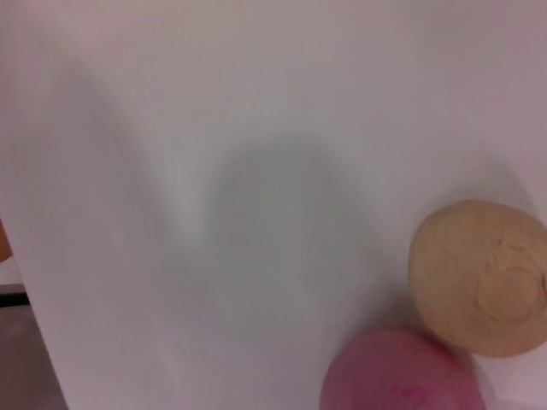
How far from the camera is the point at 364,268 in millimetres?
249

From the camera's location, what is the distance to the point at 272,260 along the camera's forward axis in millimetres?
259

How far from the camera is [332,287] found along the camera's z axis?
251 millimetres

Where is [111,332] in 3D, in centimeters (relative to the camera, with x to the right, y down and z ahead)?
(-8.7, 6.6, 27.1)

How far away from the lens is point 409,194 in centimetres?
24.9

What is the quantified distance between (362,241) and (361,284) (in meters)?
0.021

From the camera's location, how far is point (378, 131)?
0.255 meters

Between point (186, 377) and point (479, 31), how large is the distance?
0.222m

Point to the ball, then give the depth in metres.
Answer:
(479, 277), 0.195 metres

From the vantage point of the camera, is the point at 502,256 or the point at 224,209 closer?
the point at 502,256

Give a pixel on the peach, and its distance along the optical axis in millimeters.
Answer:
(402, 371), 198 millimeters

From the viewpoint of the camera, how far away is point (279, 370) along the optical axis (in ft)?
0.827

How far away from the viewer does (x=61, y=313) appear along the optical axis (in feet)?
0.913

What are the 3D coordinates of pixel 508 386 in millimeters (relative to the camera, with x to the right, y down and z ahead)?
(101, 80, 232)

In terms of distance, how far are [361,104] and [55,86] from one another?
0.561 feet

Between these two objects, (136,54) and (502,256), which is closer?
(502,256)

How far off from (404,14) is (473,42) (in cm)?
3.6

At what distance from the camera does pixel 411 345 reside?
209 millimetres
